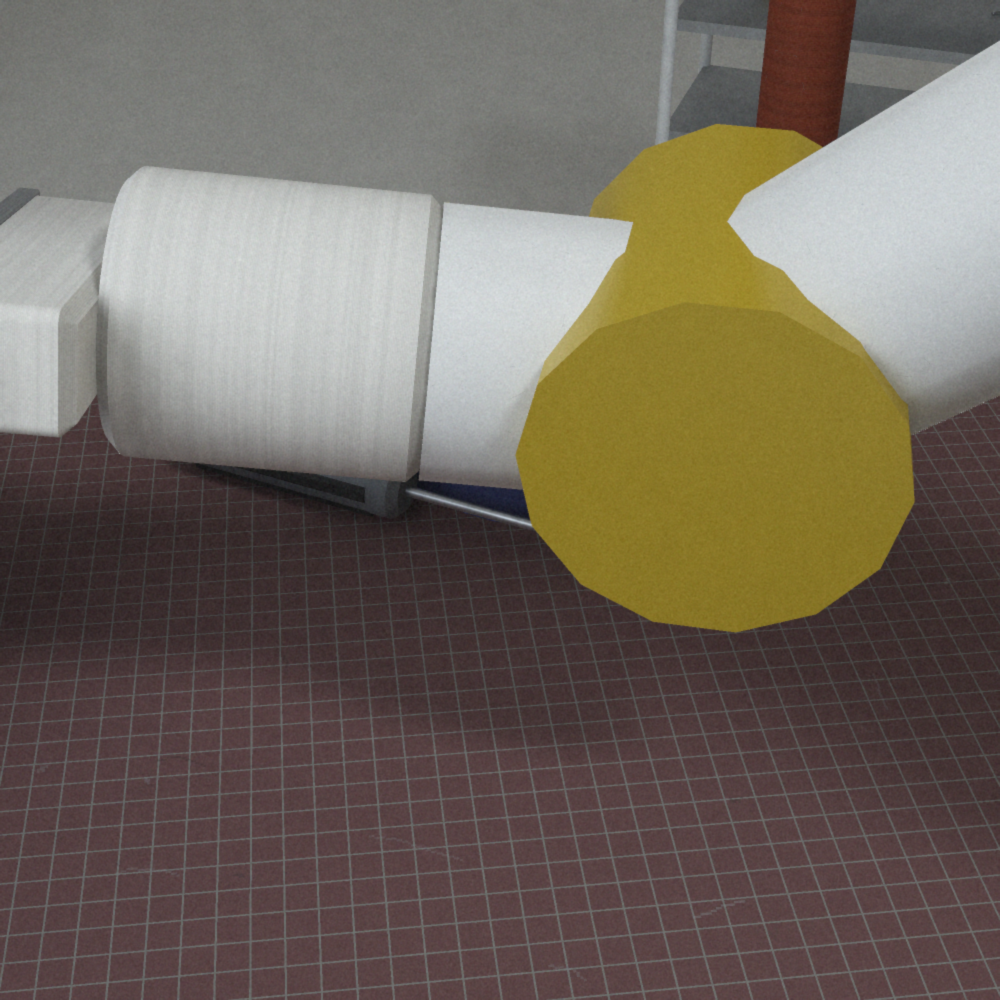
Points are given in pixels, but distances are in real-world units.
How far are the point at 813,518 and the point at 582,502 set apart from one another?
50 millimetres

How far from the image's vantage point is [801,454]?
1.121ft

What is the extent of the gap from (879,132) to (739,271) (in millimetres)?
39

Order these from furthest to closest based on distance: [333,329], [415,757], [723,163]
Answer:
[415,757], [723,163], [333,329]

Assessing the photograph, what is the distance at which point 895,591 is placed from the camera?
49.3 cm

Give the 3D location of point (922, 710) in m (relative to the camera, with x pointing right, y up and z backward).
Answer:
(0.117, -0.058, -0.450)

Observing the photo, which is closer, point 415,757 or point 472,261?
point 472,261

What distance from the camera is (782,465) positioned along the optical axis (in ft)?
1.13

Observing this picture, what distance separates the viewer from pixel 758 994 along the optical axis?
37.3 centimetres

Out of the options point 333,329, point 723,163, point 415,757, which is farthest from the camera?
point 415,757

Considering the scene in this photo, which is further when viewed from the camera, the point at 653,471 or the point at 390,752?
the point at 390,752

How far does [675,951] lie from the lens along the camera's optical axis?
1.254 feet

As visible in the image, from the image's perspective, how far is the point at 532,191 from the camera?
2.78 metres

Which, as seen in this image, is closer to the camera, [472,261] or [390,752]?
[472,261]

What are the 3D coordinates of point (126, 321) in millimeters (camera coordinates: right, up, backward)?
(-79, 38, -346)

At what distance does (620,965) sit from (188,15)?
3370 mm

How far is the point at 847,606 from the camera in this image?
0.49 meters

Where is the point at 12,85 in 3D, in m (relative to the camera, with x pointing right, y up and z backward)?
(-0.941, 0.800, -3.143)

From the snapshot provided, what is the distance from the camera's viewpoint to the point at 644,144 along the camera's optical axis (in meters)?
2.94

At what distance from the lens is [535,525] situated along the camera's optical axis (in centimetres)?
36.5

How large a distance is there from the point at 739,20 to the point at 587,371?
1.63 m

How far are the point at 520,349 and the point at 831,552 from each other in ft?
0.27

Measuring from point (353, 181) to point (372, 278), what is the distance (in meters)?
2.52
